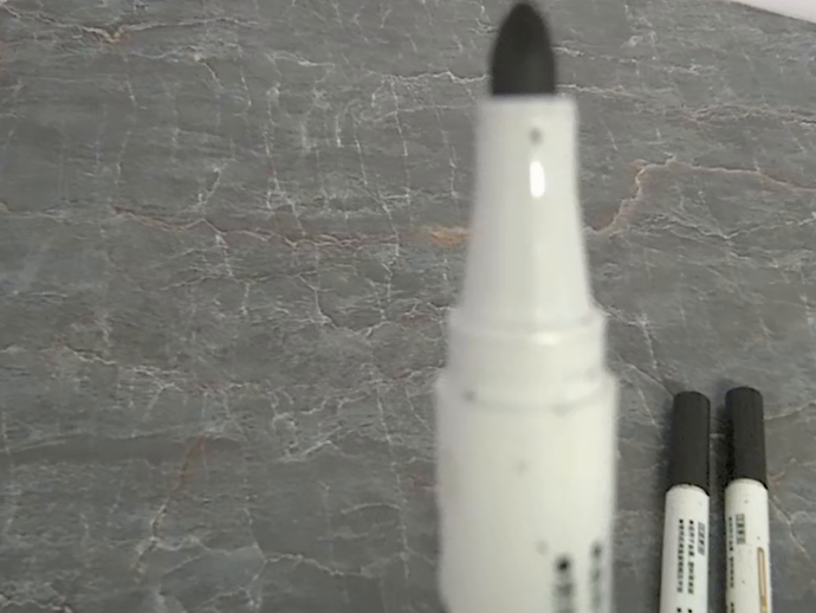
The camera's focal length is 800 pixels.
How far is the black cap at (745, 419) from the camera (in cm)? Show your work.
Real size ≈ 3.0 cm
Edge pixels: (743, 387), (749, 478)
Size in the image = sqrt((749 - 743)^2 + (478 - 387)^2) = 91 px
Distance from the camera = focal length * real size / size in the image = 800 * 3.0 / 91 = 26.4 cm
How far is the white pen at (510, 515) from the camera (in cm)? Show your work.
Real size ≈ 1.2 cm
Edge pixels: (439, 515), (613, 515)
Size in the image = 613 - 439 = 174 px
Distance from the camera = focal length * real size / size in the image = 800 * 1.2 / 174 = 5.5 cm
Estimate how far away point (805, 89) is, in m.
0.404
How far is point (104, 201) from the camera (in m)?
0.287
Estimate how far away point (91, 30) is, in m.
0.330
